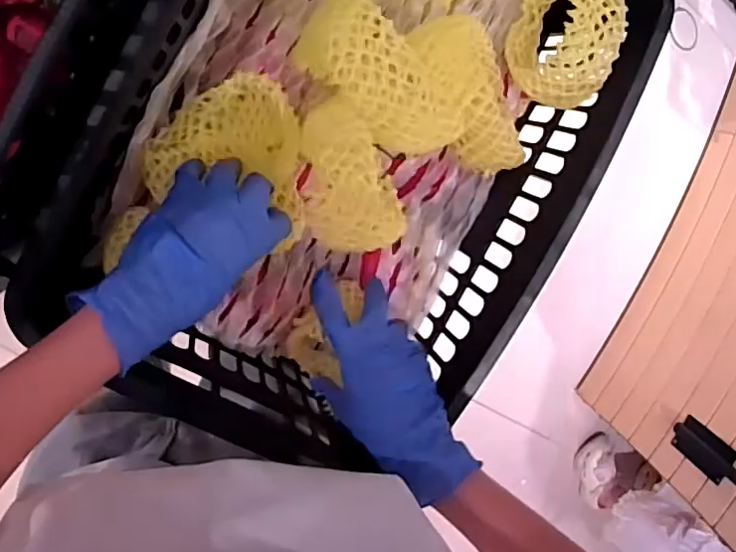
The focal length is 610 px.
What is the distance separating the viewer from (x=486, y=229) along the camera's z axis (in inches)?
20.19

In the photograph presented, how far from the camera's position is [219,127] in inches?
17.42

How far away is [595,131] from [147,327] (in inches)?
14.01

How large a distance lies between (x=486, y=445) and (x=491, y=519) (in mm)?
1357

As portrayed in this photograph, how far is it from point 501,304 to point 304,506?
0.214 meters

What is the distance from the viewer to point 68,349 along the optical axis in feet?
1.038

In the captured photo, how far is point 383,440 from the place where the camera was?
17.03 inches

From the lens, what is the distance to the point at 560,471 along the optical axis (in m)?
1.659

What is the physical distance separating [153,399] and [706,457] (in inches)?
45.21

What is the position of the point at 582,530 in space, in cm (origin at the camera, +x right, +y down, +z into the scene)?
(69.6, 74.7, 167.8)

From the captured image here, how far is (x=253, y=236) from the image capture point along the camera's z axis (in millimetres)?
395

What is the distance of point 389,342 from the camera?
47.1 cm

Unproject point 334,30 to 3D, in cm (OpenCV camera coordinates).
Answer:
(-1.6, -16.2, 38.5)

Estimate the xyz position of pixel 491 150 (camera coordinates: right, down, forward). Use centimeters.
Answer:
(9.8, -9.3, 45.6)

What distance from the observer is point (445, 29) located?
0.405 m

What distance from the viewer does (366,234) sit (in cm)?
41.1
